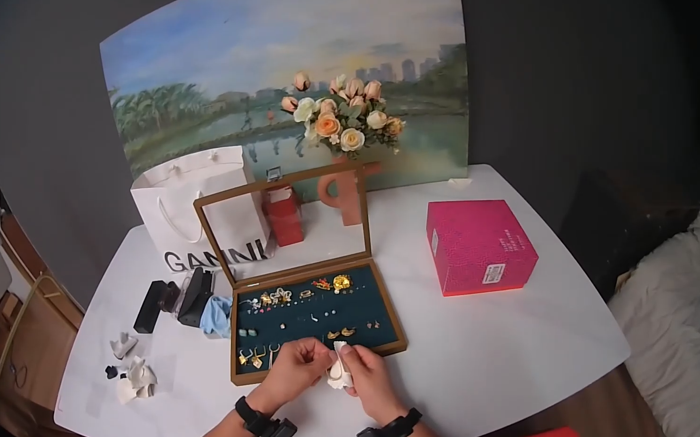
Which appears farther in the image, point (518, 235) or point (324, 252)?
point (324, 252)

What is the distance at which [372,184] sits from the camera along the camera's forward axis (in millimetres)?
1006

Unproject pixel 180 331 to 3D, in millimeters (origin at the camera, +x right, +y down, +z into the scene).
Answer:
(-420, 265, 579)

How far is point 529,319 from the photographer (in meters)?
0.541

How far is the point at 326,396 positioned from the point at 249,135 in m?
0.768

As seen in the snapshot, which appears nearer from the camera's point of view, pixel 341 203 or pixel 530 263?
pixel 530 263

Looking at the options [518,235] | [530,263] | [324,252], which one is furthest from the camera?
[324,252]

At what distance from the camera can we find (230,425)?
30.8 cm

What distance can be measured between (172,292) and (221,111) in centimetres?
55.9

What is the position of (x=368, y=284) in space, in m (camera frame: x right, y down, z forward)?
(0.042, 0.152, 0.652)

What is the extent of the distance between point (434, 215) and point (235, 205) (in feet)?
1.584

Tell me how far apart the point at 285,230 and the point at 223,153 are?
28.7 cm

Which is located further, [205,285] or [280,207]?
[280,207]

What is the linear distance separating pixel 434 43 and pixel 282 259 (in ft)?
2.704

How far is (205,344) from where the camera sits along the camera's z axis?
54.6 centimetres

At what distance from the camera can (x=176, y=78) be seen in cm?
71.2

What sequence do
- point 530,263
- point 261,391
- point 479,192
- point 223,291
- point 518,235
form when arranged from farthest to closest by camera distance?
1. point 479,192
2. point 223,291
3. point 518,235
4. point 530,263
5. point 261,391

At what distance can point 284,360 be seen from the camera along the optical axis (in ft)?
1.298

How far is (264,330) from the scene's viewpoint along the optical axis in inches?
22.28

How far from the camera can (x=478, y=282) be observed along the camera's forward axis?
0.584m

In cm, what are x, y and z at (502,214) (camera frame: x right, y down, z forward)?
(38.9, -2.0, 66.4)

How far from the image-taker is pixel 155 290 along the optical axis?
2.234ft

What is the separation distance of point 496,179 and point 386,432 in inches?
37.43
